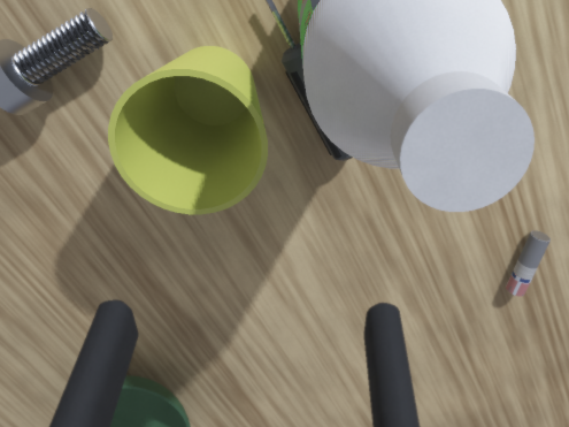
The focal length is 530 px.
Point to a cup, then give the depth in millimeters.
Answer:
(191, 132), 318 millimeters

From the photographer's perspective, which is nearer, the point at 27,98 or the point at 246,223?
the point at 27,98

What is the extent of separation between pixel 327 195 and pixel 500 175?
24.4cm

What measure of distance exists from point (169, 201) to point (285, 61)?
0.10 meters

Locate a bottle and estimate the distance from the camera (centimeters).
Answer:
[401, 44], 13.7 centimeters

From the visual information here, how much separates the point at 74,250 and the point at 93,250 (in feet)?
0.04

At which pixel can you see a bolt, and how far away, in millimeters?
(38, 62), 291 millimeters

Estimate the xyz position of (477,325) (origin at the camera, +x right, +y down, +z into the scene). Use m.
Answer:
(0.155, 0.090, 0.421)

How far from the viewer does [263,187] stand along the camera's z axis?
359 millimetres

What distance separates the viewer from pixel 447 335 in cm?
42.7

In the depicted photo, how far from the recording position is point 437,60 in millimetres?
130

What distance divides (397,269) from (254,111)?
20.3 cm

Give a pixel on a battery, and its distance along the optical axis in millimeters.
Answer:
(528,262), 374 millimeters

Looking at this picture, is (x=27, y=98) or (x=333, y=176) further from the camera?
(x=333, y=176)

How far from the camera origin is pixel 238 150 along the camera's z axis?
0.30 meters

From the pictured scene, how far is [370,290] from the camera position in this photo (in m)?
0.40

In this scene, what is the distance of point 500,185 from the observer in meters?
0.12

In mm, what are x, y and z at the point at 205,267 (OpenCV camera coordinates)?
(-58, 39, 393)

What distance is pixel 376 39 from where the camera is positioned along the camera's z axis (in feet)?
0.47

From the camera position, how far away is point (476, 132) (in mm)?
113
